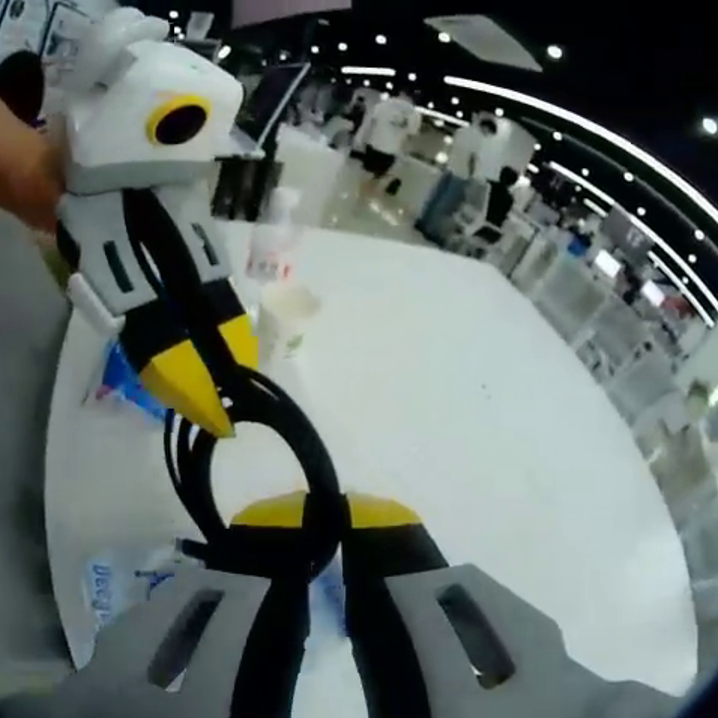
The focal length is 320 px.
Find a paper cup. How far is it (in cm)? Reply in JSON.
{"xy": [286, 308], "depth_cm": 33.9}
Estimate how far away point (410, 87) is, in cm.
381.5
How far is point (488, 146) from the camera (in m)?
2.52
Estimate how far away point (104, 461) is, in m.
0.23
